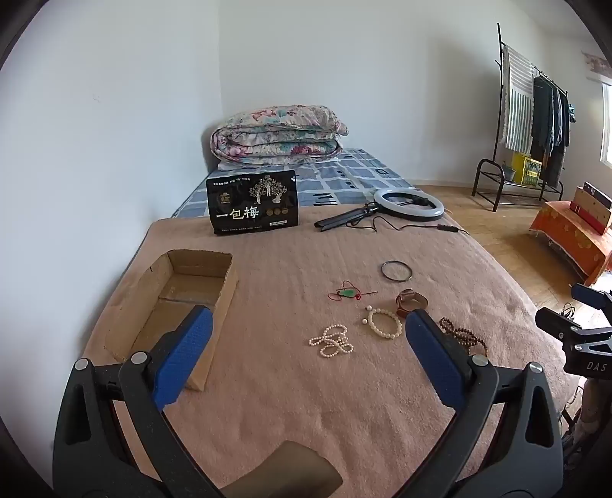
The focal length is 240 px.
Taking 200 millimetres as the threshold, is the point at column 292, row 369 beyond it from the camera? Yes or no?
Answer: Yes.
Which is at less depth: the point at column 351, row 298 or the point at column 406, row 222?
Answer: point at column 351, row 298
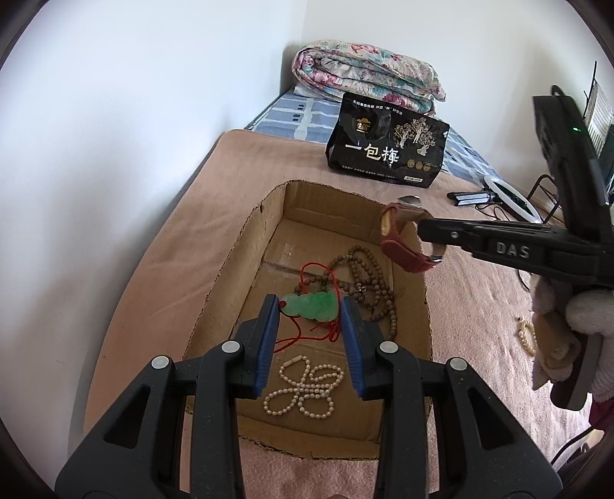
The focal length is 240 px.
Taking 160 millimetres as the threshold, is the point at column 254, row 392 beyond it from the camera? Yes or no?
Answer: No.
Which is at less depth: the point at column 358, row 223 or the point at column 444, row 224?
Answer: point at column 444, row 224
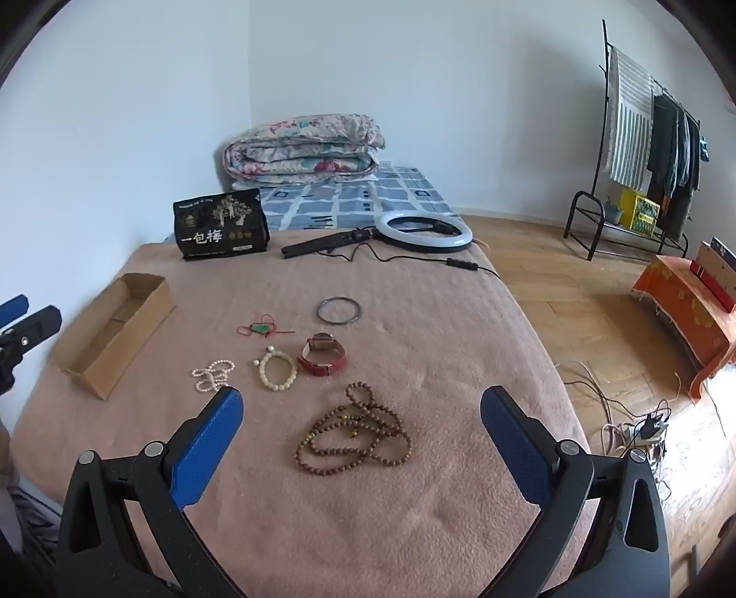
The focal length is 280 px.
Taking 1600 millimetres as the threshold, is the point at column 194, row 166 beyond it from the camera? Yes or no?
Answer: No.
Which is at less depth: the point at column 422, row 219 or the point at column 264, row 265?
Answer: point at column 264, row 265
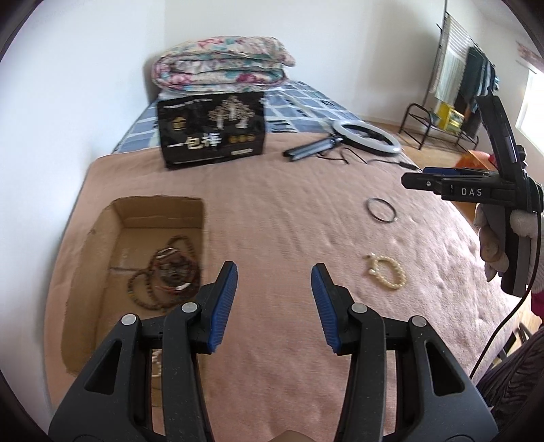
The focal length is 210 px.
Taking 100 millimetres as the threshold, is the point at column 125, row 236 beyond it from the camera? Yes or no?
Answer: Yes.
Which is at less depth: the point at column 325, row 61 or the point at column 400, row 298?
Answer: point at column 400, row 298
